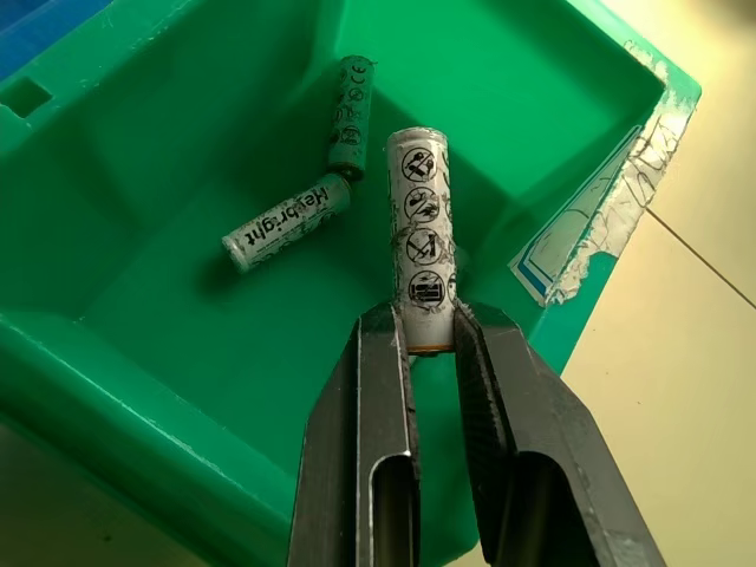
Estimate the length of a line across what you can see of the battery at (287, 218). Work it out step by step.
Real size ≈ 1.4 cm
Edge pixels: (279, 205), (300, 238)
Size in pixels = √((300 - 279)² + (238 - 205)²) = 39 px
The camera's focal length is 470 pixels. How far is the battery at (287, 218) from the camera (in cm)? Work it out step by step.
Distance from the camera = focal length · real size / size in pixels = 470 · 1.4 / 39 = 16.9 cm
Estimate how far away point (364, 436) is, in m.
0.060
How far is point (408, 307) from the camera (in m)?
0.098
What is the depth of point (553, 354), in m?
0.113
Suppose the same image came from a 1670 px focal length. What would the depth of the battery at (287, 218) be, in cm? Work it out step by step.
Distance from the camera = focal length · real size / size in pixels = 1670 · 1.4 / 39 = 59.9 cm
